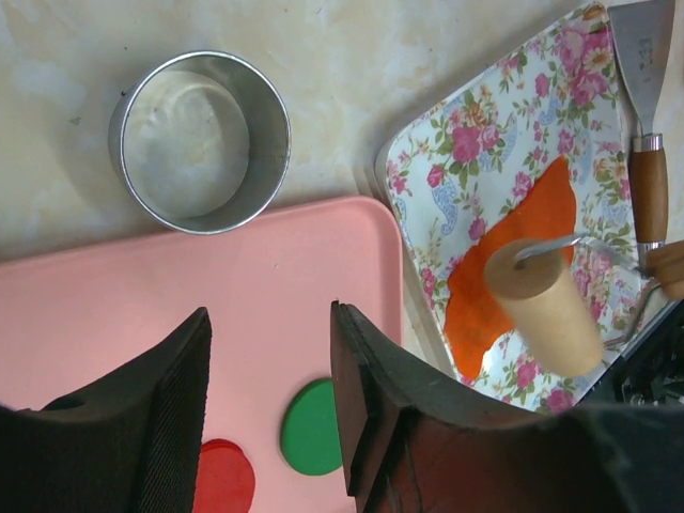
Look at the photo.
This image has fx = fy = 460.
[request] Would at least one of these be false in the camera view: 'the turned wood handle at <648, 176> is right of the gripper', 'the gripper is left of the turned wood handle'?
[reply] no
[request] Viewed in portrait after an anticlockwise quarter-turn, does the pink board at <37, 321> lie toward the top or bottom?
[reply] bottom
[request] If the robot shifts sideways to the camera's right, does it go away from or toward the tray at <463, 165>?
[reply] toward
